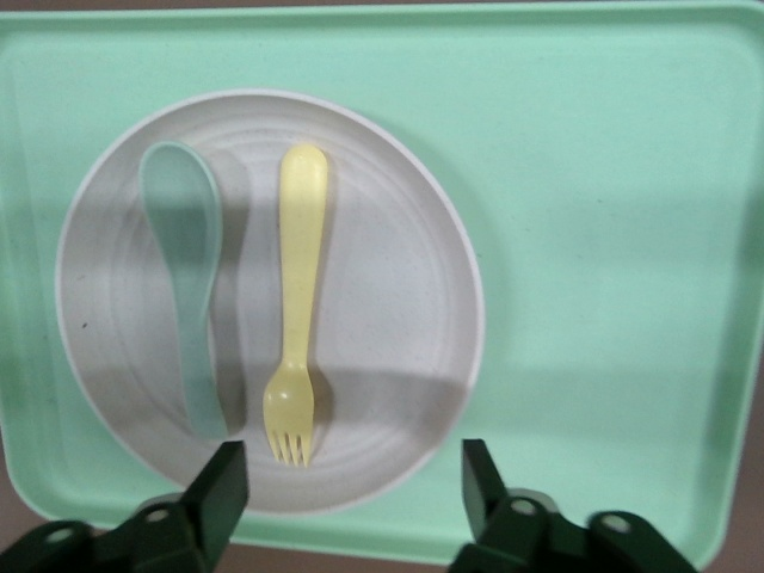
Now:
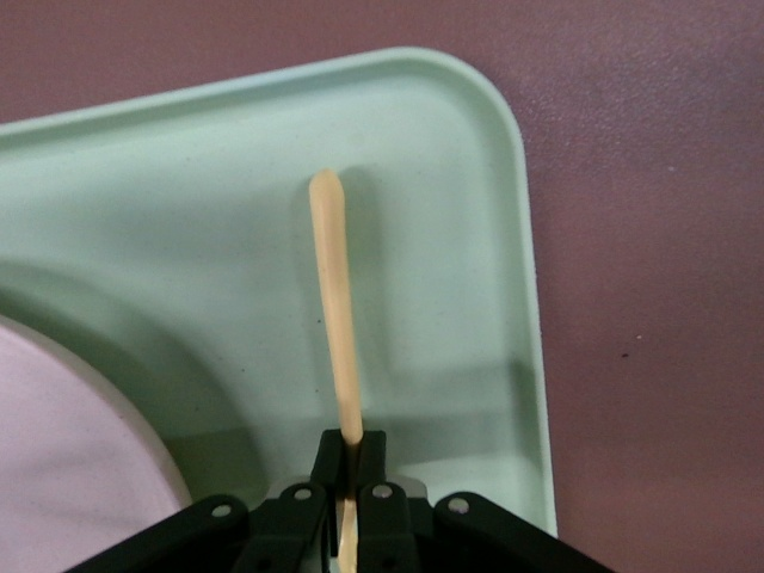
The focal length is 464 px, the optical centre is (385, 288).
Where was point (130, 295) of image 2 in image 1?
[464, 155]
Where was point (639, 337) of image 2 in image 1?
out of view
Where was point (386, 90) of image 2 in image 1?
[710, 33]
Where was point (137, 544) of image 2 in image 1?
on the gripper
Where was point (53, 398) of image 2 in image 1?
[377, 224]
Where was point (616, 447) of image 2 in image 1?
out of view
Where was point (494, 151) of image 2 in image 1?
out of view
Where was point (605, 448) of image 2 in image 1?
out of view
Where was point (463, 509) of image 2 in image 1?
on the gripper
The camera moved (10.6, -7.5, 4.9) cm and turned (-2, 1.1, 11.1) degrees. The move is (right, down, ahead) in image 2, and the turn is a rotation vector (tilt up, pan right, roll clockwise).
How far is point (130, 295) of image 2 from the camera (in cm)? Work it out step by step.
Same point in image 1: (464, 155)
Lens distortion: small
With the camera's turn undone = (464, 155) rotated by (2, -1.1, -11.1) degrees = (427, 126)
Parallax in x = 427 - 130 = 297 px
Pixels from centre = 427 - 385 = 42 px
Depth = (focal length × move right - pixels from centre × move ahead) / parallax = (464 × 10.6 - 42 × 4.9) / 297 = (4918.4 - 205.8) / 297 = 4712.6 / 297 = 15.9 cm
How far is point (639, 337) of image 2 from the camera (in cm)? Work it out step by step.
Same point in image 1: out of view, so can't triangulate
Depth ≈ 15.4 cm
